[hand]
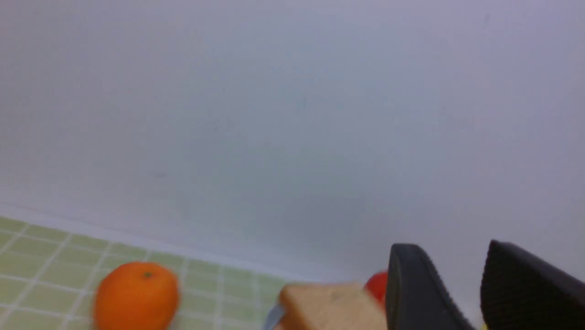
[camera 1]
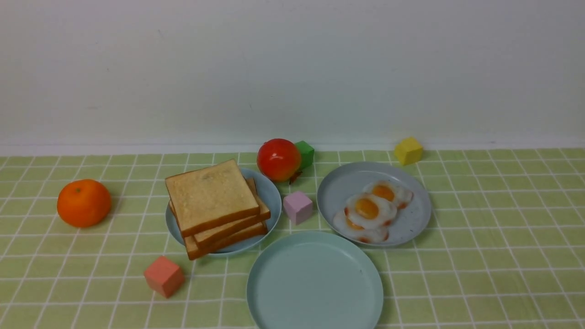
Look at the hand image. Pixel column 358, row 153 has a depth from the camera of 59.6 centimetres.
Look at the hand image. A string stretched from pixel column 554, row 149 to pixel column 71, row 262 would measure 70.4 centimetres.
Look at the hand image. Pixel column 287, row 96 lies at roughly 55.2 centimetres from the camera.
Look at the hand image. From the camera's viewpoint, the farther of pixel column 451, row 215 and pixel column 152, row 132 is pixel column 451, row 215.
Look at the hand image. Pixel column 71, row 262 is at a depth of 47.7 centimetres.
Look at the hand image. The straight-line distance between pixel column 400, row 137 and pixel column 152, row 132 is 34.2 centimetres.
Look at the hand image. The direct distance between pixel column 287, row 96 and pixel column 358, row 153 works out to 13.4 centimetres.
